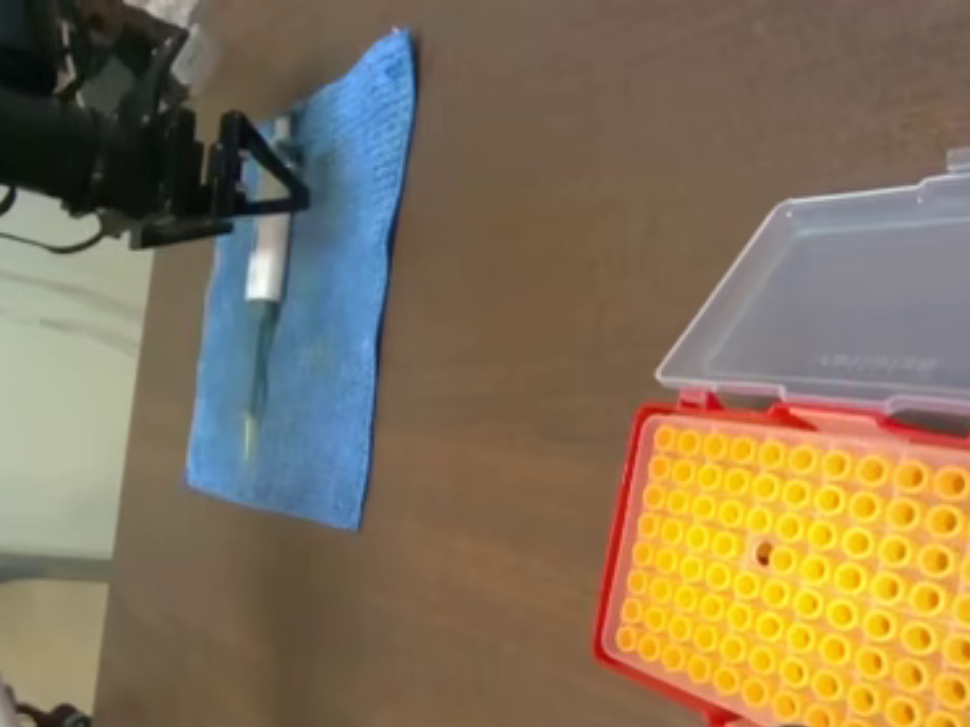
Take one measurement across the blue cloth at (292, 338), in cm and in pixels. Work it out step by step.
True size ≈ 30.4 cm
Endpoints: (271, 508), (325, 87)
Size in pixels = sqrt((325 - 271)^2 + (508 - 87)^2) = 424 px
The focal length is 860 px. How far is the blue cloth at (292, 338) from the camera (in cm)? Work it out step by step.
Depth = focal length * true size / size in pixels = 860 * 30.4 / 424 = 61.7 cm
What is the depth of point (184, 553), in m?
0.764
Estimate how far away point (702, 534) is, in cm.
24.7
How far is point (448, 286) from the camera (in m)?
0.466
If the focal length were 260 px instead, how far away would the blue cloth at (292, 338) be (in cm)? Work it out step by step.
Depth = focal length * true size / size in pixels = 260 * 30.4 / 424 = 18.6 cm
